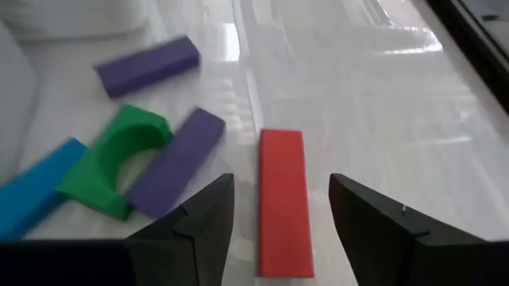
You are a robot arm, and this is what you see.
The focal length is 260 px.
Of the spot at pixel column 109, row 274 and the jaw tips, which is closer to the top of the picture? The jaw tips are closer to the top edge than the spot at pixel column 109, row 274.
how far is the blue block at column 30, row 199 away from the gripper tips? The straight-line distance between the gripper tips and the blue block at column 30, row 199 is 5.4 inches.
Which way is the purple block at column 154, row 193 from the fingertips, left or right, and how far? Laterally, the purple block at column 154, row 193 lies away from the gripper tips by 2.7 inches left.
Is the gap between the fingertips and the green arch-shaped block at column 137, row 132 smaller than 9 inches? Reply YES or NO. YES.
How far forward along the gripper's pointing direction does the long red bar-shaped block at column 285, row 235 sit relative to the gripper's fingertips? Along where the gripper points, the separation between its tips and the long red bar-shaped block at column 285, row 235 is 1.0 inches.
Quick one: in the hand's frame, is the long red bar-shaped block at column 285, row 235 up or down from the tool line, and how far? In end-effector coordinates, the vertical delta from the gripper's pointing axis to the long red bar-shaped block at column 285, row 235 is 1.8 inches down.
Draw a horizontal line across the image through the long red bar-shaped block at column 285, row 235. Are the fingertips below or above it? The fingertips appear above the long red bar-shaped block at column 285, row 235 in the image.
